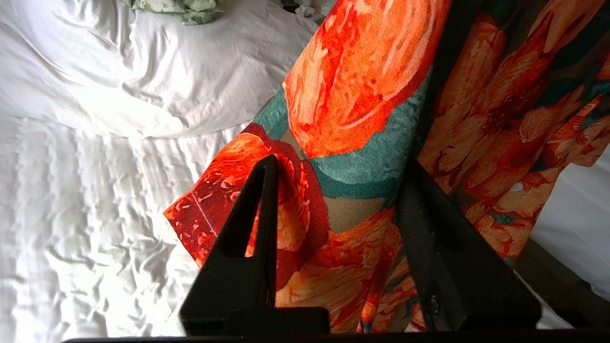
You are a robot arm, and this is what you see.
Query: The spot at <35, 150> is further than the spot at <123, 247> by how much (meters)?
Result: around 0.148 m
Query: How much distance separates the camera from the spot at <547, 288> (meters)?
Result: around 1.315 m
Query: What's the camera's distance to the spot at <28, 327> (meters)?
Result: around 0.530 m
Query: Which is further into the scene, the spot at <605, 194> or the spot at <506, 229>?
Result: the spot at <605, 194>
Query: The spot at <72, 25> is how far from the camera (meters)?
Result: around 0.724 m
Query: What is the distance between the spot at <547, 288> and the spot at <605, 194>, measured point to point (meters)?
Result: around 0.571 m
